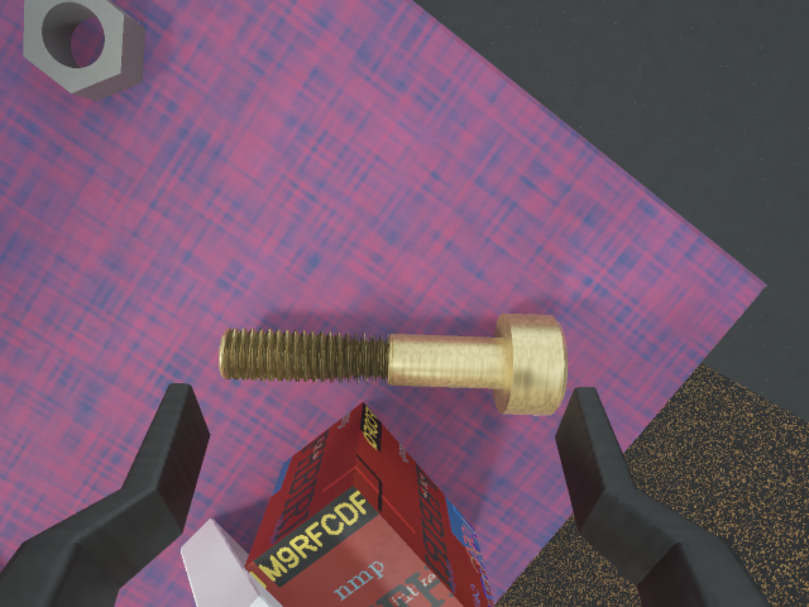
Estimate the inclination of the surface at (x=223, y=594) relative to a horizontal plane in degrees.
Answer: 90°
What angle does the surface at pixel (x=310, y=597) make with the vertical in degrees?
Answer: 90°
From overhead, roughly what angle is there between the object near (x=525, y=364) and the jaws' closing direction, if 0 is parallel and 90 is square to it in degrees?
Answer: 1°
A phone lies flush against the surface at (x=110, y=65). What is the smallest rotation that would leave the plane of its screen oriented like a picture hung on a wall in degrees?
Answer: 90°
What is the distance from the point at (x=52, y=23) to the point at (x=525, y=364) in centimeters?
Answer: 15.9 cm
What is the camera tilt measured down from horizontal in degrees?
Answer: 78°
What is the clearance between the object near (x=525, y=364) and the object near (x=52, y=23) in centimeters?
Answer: 7.5 cm
